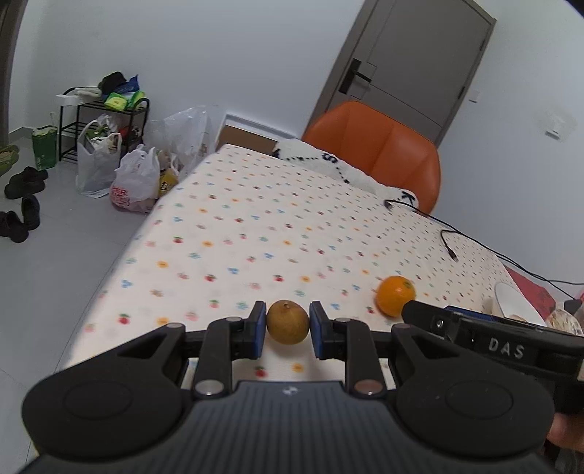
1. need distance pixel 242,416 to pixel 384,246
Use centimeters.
About 33.3 centimeters.
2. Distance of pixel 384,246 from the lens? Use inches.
About 13.8 inches.
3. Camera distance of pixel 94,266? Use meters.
About 0.955 meters.
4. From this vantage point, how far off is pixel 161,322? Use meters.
About 0.150 meters.
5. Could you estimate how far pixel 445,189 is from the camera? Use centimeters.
About 147.4 centimeters.
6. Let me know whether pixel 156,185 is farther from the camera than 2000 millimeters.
No.
